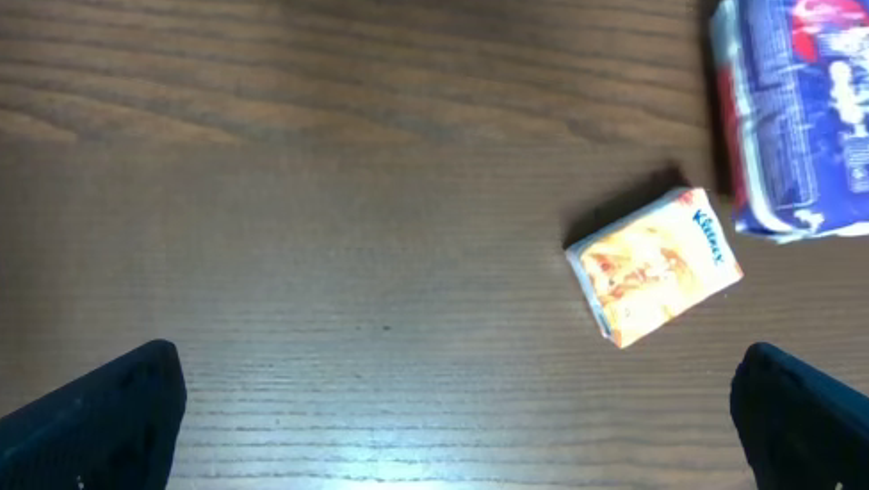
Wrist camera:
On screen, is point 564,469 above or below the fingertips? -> below
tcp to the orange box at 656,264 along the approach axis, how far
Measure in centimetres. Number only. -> 16.4
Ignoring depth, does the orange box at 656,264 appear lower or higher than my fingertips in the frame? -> higher
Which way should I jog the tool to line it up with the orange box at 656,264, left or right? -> right
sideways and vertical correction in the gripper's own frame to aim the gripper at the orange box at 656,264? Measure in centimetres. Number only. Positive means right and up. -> [9.9, -9.4]
